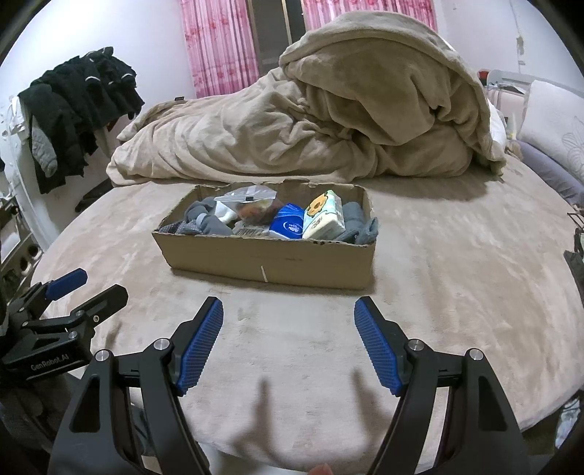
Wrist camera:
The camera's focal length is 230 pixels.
far object the spot at x=385, y=365 vs the spot at x=101, y=306 - The spot at x=101, y=306.
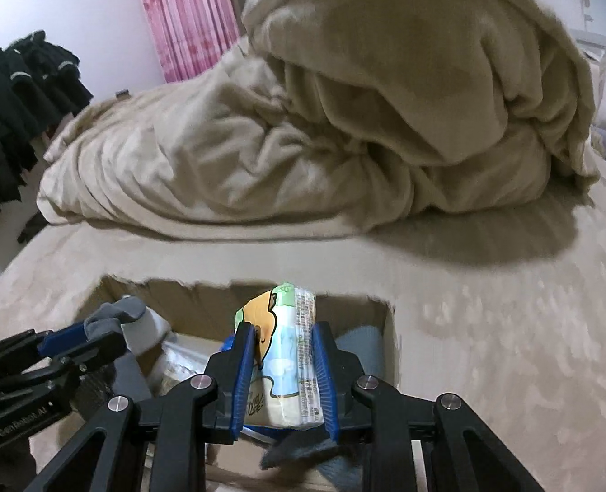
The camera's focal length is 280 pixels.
far object the spot at x=497, y=272 vs the spot at x=188, y=356 - The spot at x=497, y=272.
